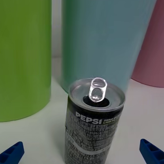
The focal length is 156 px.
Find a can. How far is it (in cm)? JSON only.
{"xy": [94, 126], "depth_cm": 13.0}
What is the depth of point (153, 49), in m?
0.341
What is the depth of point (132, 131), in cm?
25.3
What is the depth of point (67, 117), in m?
0.153
